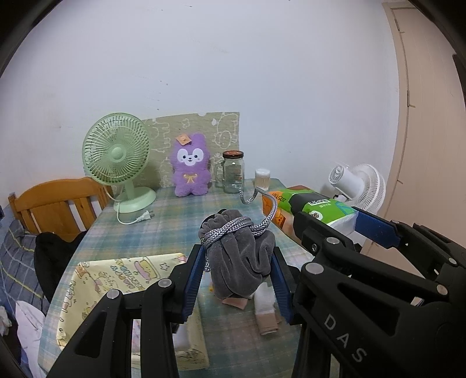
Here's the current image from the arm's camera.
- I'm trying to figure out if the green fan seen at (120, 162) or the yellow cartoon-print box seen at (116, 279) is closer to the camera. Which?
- the yellow cartoon-print box
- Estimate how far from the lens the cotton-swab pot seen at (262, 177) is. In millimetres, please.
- 629 millimetres
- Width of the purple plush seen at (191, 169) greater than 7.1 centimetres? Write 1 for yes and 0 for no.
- 1
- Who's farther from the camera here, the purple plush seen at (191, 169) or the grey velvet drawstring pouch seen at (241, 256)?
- the purple plush
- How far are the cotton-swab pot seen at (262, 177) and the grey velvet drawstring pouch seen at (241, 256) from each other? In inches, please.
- 21.5 inches
